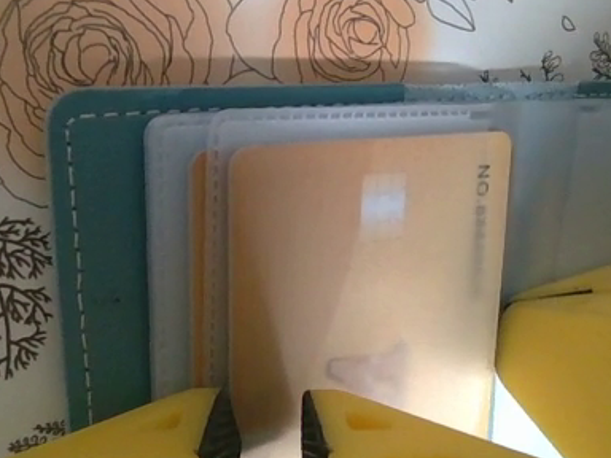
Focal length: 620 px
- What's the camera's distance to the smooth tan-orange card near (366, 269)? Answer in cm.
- 10.1 cm
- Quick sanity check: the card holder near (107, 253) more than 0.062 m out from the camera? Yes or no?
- Yes
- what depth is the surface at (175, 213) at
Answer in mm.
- 87 mm
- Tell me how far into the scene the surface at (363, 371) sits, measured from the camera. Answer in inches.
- 4.1 in
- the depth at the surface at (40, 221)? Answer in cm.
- 8.4 cm
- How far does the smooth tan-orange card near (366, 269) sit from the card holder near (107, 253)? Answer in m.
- 0.041 m
